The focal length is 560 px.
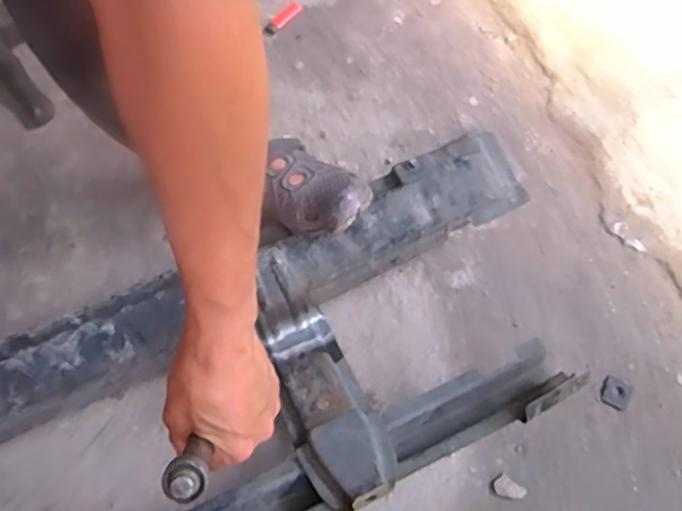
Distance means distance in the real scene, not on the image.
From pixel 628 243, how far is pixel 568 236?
0.079 m

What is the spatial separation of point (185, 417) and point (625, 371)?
548 millimetres

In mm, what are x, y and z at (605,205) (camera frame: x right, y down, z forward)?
(377, -72, 802)

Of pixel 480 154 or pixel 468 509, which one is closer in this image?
pixel 468 509

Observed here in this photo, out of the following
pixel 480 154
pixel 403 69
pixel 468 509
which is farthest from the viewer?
pixel 403 69

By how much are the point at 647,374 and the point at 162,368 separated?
1.955 ft

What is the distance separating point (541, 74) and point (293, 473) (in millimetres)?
717

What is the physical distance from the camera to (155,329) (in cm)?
65.9

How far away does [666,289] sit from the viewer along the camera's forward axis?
0.746m

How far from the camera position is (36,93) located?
872 millimetres

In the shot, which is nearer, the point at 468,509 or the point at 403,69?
the point at 468,509

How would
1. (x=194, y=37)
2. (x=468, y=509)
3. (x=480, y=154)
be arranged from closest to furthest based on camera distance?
(x=194, y=37) < (x=468, y=509) < (x=480, y=154)

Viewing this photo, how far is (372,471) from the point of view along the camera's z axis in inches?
20.97

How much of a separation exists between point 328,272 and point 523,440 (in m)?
0.302

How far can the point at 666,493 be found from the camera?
2.096 feet

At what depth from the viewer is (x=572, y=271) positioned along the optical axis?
0.761m

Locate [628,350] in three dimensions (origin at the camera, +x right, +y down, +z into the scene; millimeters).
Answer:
(361, 120, 705)

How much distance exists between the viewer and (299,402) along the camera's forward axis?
628mm

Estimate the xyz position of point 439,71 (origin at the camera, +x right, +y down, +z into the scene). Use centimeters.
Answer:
(16.1, -30.1, 92.2)

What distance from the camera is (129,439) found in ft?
2.174

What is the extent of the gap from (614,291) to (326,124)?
1.575 feet

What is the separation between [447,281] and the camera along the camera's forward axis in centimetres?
75.2

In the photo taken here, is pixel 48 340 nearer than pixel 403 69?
Yes
